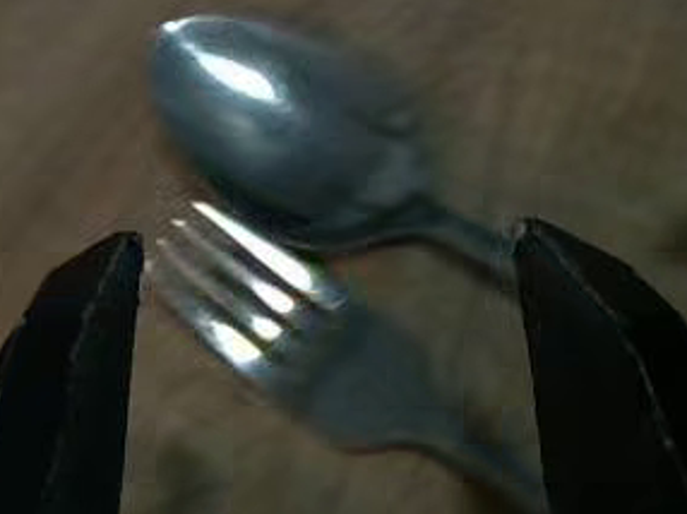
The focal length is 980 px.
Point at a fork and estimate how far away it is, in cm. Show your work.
Position in the image: (267, 311)
Edges: (312, 427), (393, 326)
Size in pixels = √((393 − 312)² + (427 − 326)²) = 129 px
True size ≈ 2.3 cm
Distance from the camera = focal length × true size ÷ size in pixels = 980 × 2.3 ÷ 129 = 17.5 cm
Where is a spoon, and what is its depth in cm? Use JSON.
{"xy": [294, 126], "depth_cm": 18.5}
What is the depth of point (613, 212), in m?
0.173
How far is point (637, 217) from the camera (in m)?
0.170
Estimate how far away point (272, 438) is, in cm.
16.7
